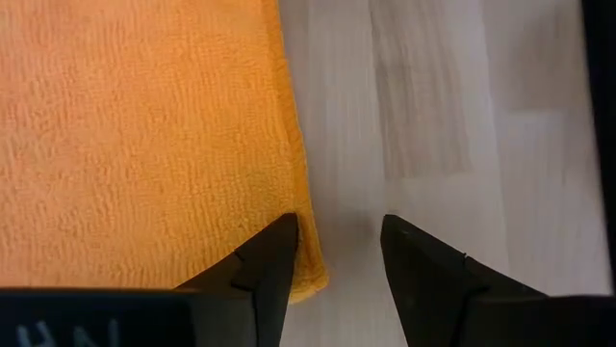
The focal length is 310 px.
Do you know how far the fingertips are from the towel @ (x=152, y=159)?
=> 6.9 cm.
